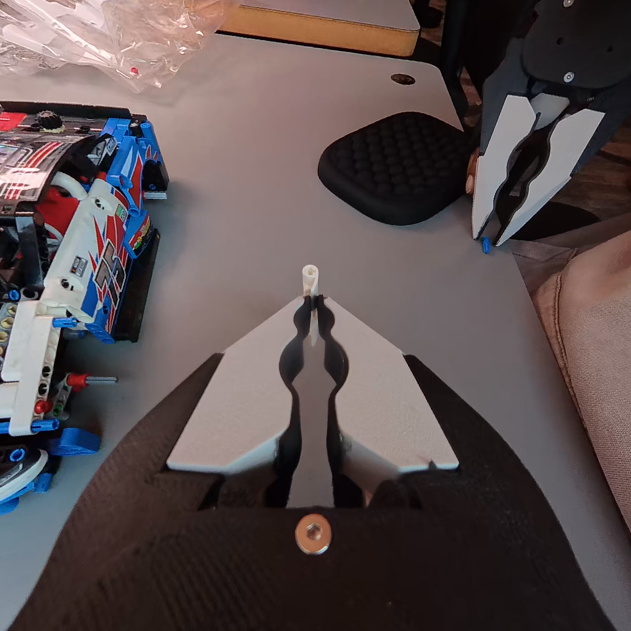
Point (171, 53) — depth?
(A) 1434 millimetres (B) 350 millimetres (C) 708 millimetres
(B)
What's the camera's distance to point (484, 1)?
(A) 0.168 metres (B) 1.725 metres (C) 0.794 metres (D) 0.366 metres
(C)
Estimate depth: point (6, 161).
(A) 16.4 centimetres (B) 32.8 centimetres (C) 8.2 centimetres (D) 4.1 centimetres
(A)
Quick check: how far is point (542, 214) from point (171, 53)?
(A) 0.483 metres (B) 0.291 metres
(A)
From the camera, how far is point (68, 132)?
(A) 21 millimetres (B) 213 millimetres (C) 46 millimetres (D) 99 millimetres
(B)
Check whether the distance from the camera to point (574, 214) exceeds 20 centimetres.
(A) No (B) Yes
(B)
